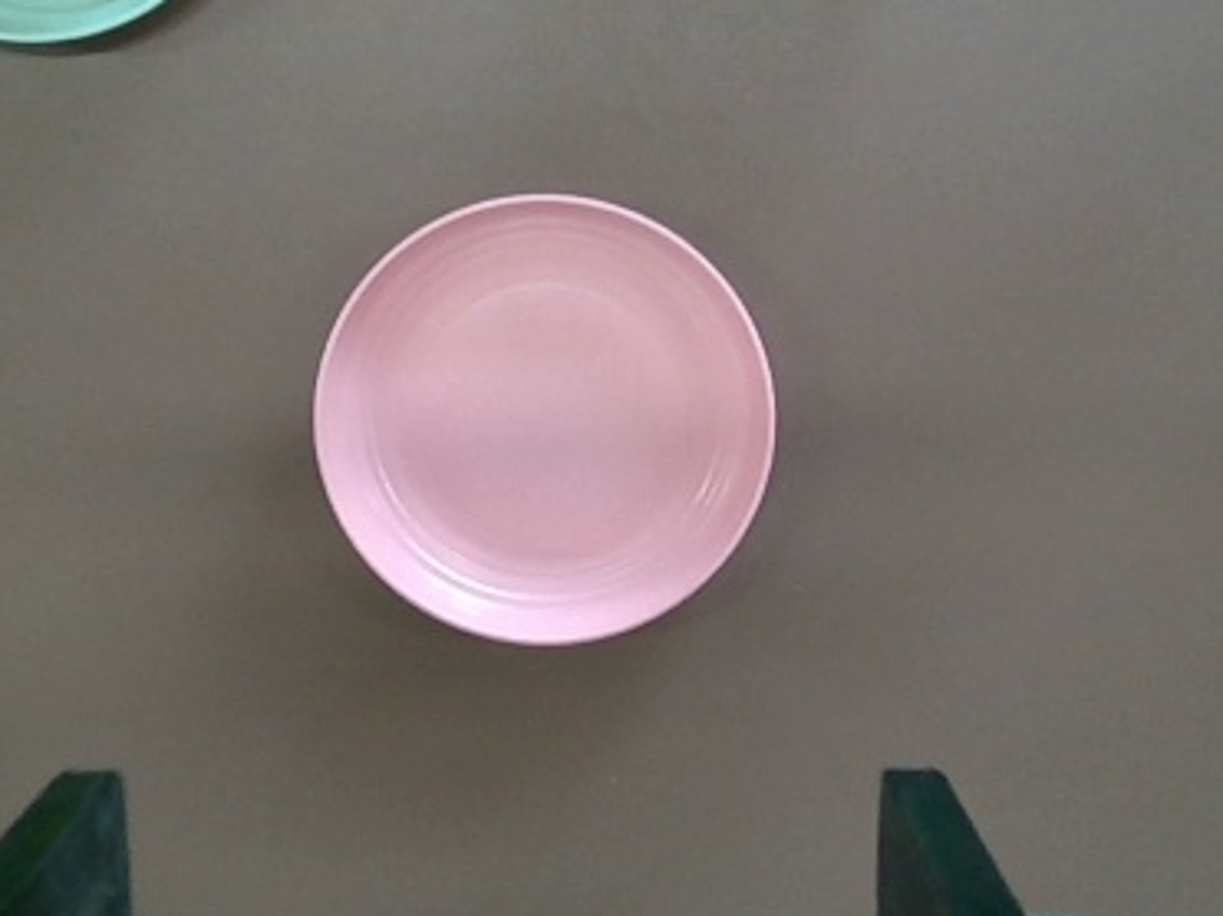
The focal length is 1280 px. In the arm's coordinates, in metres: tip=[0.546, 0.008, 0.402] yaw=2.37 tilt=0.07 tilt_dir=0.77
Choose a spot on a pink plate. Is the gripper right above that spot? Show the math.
Pink plate: at (545, 403)
Spot straight below the gripper: (566, 316)
Gap right in the image ≈ -0.010 m
Gap up in the image ≈ -0.039 m
Image right, in the arm's axes = (cos(yaw), sin(yaw)) = (cos(2.37), sin(2.37)) = (-0.717, 0.697)
Image up, in the arm's axes = (-sin(yaw), cos(yaw)) = (-0.697, -0.717)
Move = gap right × image right + gap up × image up = -0.010 × (-0.717, 0.697) + (-0.039) × (-0.697, -0.717) = (0.034, 0.021) m
Goal = tip + move = (0.546, 0.008) + (0.034, 0.021) = (0.580, 0.029) m
Distance to move = √(0.034² + 0.021²) = 0.040 m
Lined up (within 0.02 m)? 0.040 ≥ 0.02, so no
